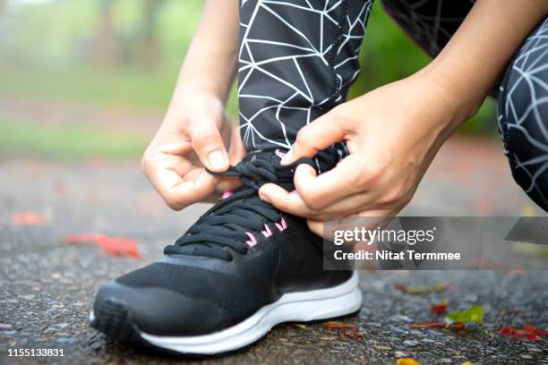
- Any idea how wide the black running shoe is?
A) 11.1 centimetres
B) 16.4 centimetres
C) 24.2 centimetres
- A
